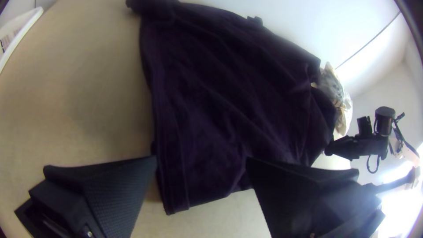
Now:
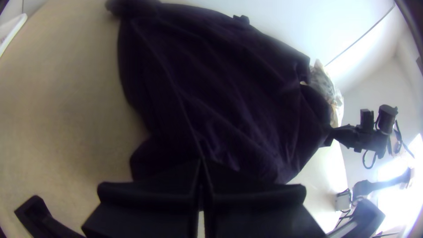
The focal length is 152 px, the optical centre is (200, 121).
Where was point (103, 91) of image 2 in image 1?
[126, 82]
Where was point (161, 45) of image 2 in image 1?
[181, 42]
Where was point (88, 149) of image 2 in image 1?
[110, 136]
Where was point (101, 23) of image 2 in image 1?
[120, 18]
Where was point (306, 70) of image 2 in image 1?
[317, 72]
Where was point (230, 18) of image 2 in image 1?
[244, 19]
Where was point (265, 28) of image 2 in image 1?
[278, 29]
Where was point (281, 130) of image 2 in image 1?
[292, 128]
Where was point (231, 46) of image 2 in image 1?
[246, 45]
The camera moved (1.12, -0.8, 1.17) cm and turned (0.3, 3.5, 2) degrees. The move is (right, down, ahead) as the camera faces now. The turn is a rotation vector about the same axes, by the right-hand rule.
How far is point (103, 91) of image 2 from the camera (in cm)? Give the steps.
In image 1: (126, 82)
Lens distortion: too large to triangulate
Estimated depth ≈ 14.9 cm
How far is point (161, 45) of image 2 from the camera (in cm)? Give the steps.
In image 1: (181, 42)
Lens distortion: too large to triangulate
Estimated depth ≈ 21.7 cm
